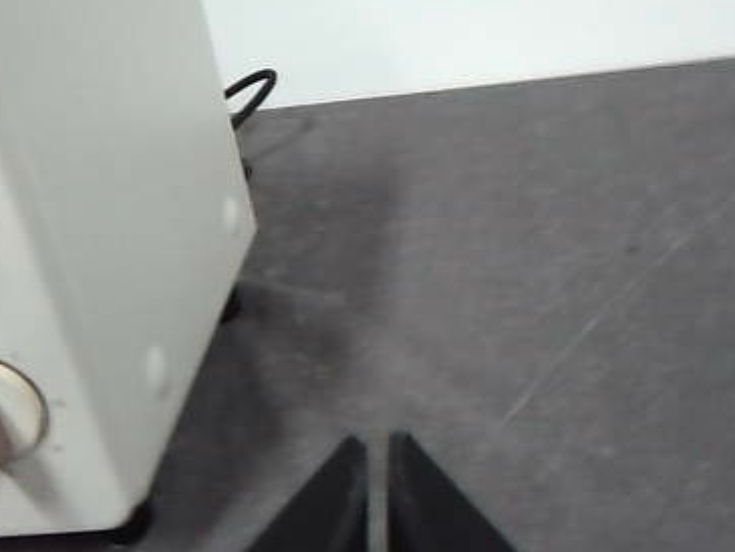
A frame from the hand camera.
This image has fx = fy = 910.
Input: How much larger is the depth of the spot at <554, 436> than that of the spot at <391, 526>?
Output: 23.0 cm.
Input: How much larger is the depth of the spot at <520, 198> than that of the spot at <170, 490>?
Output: 17.0 cm.
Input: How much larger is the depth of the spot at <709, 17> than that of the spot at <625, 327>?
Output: 26.4 cm.
